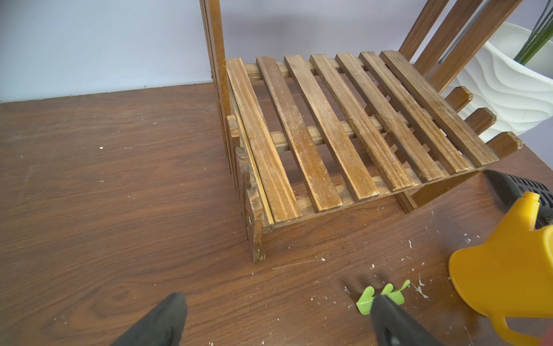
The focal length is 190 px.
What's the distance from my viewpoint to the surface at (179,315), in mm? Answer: 86 millimetres.
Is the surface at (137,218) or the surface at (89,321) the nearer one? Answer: The surface at (89,321).
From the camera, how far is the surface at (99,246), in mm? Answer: 278 millimetres.
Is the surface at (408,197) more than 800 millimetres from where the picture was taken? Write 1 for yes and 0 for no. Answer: 0
